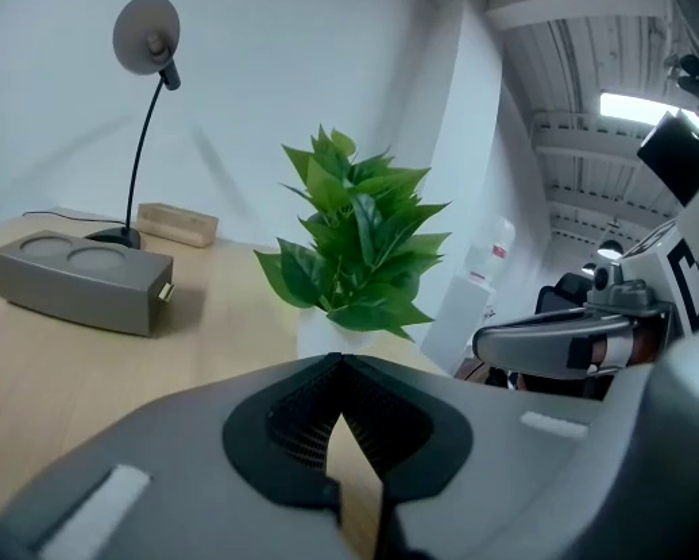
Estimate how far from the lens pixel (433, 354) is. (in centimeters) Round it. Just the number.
139
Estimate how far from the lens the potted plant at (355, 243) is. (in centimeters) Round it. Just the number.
18
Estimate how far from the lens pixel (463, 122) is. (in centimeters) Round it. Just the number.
74
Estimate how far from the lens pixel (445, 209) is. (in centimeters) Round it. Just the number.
87
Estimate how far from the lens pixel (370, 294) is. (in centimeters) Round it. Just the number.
19
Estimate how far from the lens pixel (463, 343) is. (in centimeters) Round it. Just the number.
125
